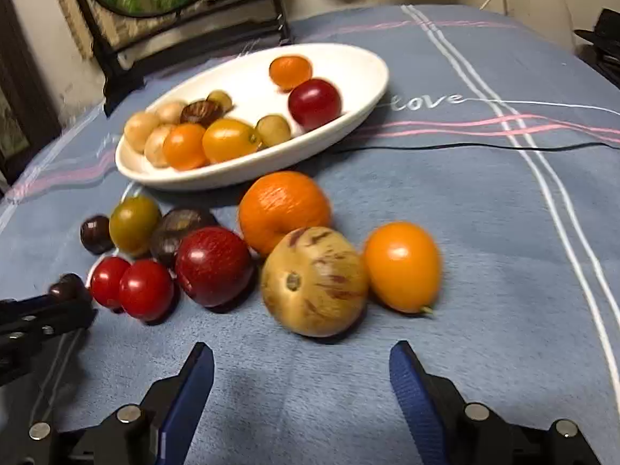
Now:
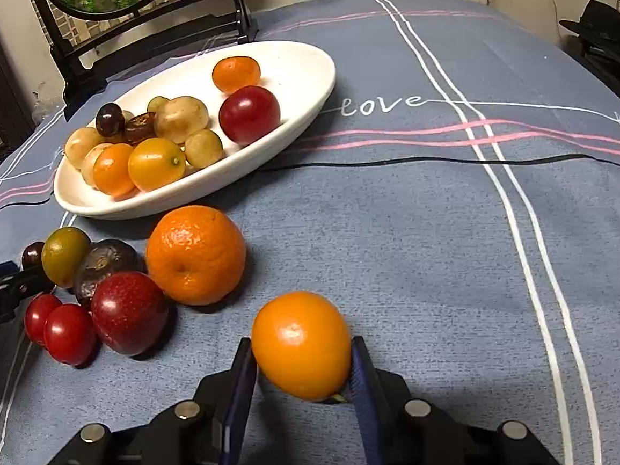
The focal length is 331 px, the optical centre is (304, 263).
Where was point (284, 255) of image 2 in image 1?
[360, 219]
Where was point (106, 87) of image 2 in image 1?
[145, 86]
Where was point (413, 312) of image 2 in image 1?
[477, 260]
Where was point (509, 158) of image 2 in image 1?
[539, 146]
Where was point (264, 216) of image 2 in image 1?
[339, 188]
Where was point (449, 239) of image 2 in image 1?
[498, 206]
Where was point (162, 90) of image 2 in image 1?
[215, 85]
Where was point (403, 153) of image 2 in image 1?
[452, 140]
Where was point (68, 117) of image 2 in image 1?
[108, 113]
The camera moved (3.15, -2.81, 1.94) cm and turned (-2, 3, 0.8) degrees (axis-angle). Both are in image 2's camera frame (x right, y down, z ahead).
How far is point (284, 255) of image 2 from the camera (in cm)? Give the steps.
Match in image 1: (360, 219)
Lens distortion: small
Corrected for the turn = (360, 219) rotated by (2, -3, -0.8) degrees = (342, 207)
Disparity in x = 342 − 284 = 58 px
Pixels from centre = 342 − 304 = 38 px
Depth = (focal length × move right − pixels from centre × move ahead) / disparity = (331 × 3.15 − 38 × 1.94) / 58 = (1042.65 − 73.72) / 58 = 968.93 / 58 = 16.7 cm
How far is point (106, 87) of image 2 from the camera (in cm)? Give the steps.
Match in image 1: (145, 86)
Lens distortion: too large to triangulate
Depth by eye ≈ 45.6 cm
